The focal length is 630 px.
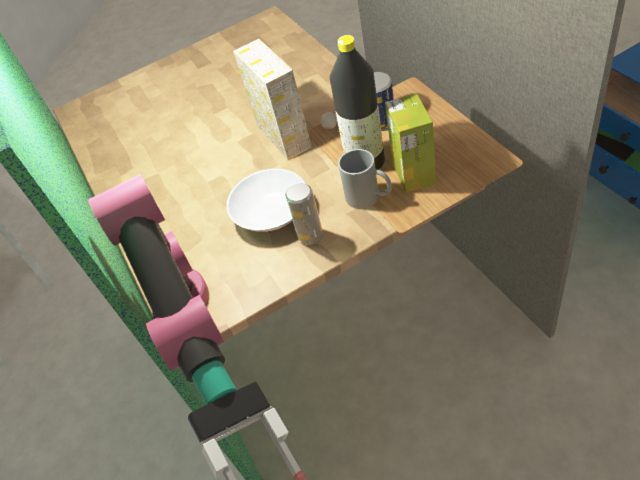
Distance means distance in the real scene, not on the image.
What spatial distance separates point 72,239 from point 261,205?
554mm

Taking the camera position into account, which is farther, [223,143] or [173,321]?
[223,143]

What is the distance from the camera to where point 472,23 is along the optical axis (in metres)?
1.576

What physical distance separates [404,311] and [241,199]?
3.406ft

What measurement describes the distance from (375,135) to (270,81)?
24.4 centimetres

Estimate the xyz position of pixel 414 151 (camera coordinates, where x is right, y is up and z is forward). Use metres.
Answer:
(0.187, 0.175, 1.244)

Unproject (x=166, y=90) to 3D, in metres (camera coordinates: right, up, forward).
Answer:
(-0.422, 0.411, 1.726)

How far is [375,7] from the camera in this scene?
6.508 feet

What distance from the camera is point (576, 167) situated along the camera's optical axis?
4.915 feet

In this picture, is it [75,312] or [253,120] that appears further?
[75,312]

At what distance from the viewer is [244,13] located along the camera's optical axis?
373.6 cm

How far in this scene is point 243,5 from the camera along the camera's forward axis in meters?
3.798

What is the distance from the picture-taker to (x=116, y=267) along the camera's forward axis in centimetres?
116.5

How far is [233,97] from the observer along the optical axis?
1651 millimetres

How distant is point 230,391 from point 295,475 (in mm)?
150

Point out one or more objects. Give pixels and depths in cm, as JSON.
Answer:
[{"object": "bowl", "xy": [262, 200], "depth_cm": 138.2}]

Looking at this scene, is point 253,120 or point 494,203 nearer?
point 253,120

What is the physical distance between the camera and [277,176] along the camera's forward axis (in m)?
1.381
